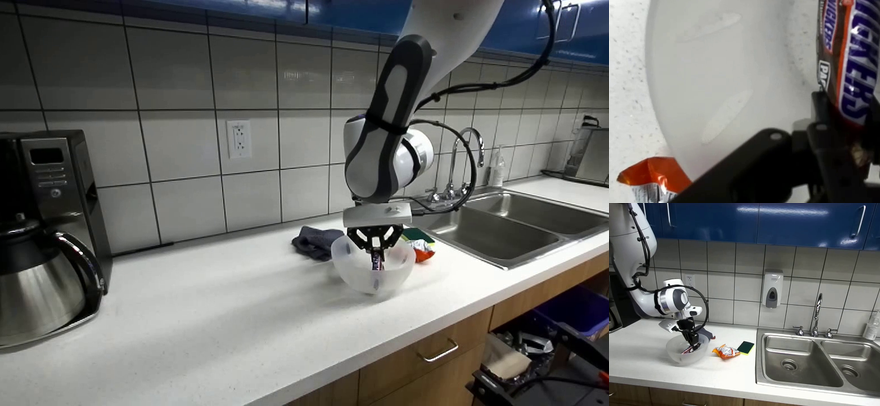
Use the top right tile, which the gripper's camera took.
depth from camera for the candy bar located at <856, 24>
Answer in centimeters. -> 12.8
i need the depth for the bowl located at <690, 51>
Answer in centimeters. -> 15.3
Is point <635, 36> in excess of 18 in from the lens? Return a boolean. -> False
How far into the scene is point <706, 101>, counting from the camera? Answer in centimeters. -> 17.6
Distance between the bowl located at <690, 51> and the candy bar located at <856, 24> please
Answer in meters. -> 0.077
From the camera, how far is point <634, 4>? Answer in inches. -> 8.8
